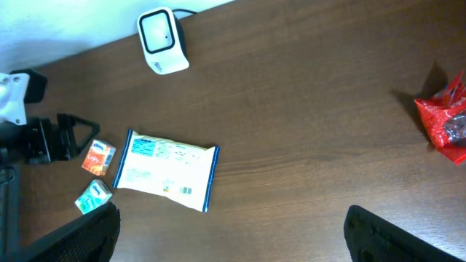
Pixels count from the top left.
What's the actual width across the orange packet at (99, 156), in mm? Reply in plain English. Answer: About 58 mm.
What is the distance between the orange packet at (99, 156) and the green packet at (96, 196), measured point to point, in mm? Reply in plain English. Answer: ~93 mm
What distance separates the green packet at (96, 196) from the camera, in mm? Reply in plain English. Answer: Approximately 545 mm.
